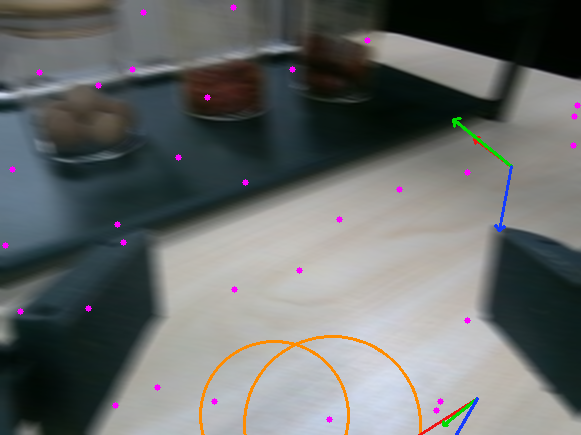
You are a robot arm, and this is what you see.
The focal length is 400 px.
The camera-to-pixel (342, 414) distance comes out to 128 millimetres.
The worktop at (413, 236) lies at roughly 200 millimetres from the camera.
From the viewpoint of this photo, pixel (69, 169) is 227 millimetres away.
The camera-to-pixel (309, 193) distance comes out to 230 millimetres.
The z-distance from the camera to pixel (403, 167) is 256 millimetres.
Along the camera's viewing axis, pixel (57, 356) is 61 millimetres out.
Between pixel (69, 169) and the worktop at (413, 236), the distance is 196 millimetres.
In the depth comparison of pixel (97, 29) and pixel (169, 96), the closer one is pixel (97, 29).
